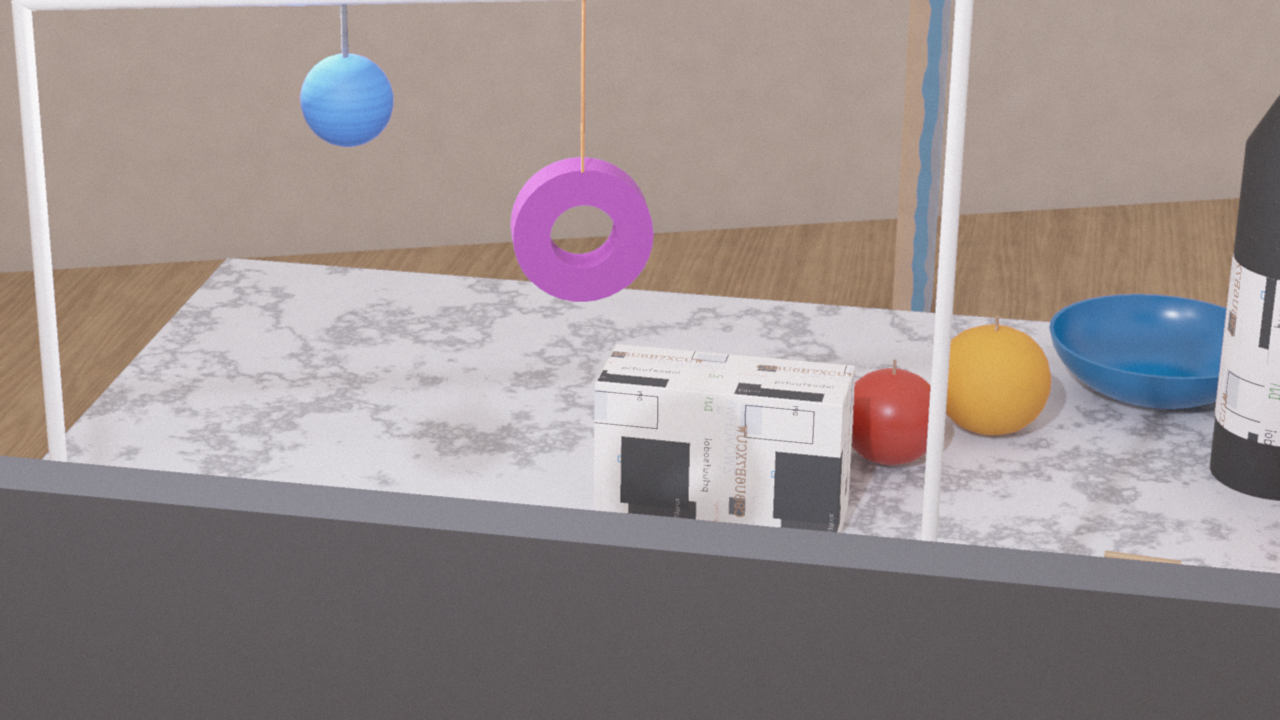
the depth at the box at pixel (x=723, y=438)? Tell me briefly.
5.3 ft from the camera.
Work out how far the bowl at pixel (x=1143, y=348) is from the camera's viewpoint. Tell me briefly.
Roughly 6.3 ft from the viewpoint.
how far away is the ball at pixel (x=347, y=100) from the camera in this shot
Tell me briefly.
Roughly 3.8 ft from the viewpoint.
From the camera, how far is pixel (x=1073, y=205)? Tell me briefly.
Around 16.2 ft.
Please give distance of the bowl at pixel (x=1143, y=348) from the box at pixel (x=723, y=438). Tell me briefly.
About 1.5 ft.
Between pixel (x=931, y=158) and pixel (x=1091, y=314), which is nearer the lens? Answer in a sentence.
Pretty sure it's pixel (x=1091, y=314).
